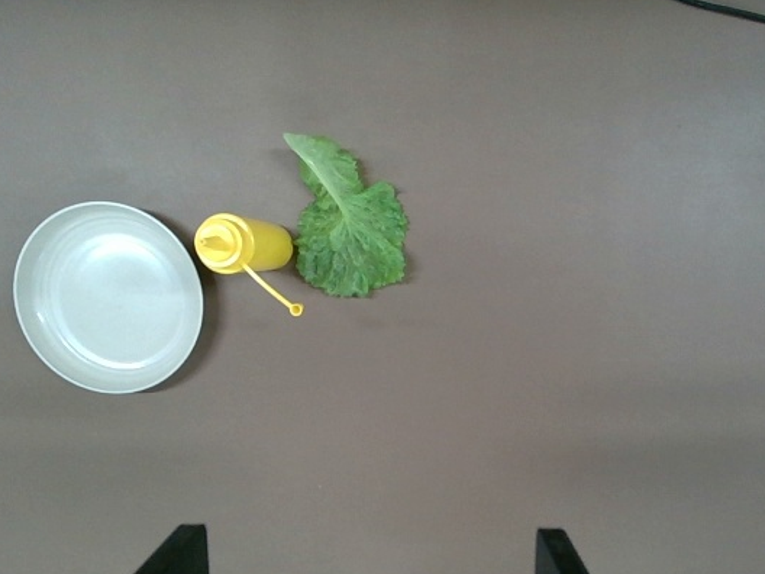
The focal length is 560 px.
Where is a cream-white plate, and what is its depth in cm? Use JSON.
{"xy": [109, 297], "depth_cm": 59.2}
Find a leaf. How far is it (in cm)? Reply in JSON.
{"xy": [354, 226], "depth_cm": 55.7}
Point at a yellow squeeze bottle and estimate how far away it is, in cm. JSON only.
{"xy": [233, 244], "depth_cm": 43.5}
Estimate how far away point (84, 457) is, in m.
0.627
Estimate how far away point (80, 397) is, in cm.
61.7
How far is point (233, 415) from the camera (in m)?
0.614
